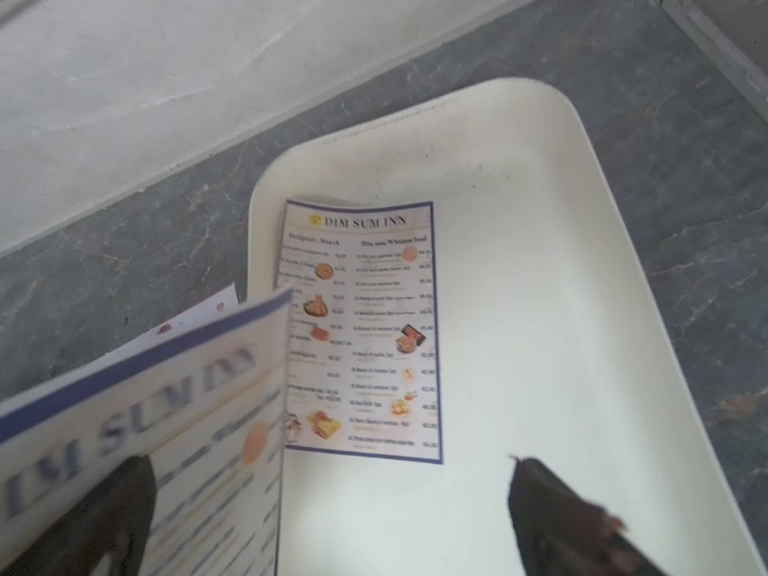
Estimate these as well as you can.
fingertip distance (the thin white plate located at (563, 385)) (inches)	9.5
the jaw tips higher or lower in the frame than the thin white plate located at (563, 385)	lower
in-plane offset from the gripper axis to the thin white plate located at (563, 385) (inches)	right: 6.1 / down: 4.6
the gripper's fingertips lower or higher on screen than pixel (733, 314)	lower
